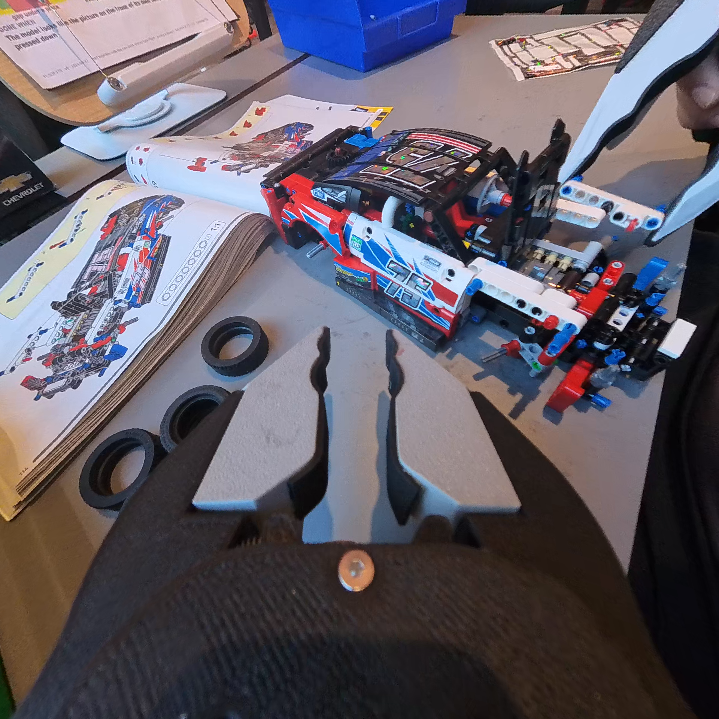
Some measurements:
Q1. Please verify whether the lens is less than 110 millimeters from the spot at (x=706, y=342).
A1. Nope.

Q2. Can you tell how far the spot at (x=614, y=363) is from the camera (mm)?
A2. 157

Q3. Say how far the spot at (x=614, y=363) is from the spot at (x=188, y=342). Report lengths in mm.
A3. 270

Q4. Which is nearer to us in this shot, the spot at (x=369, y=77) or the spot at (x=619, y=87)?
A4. spot at (x=619, y=87)

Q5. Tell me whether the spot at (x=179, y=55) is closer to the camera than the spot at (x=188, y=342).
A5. Nope.

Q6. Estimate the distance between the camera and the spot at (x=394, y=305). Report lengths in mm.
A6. 214

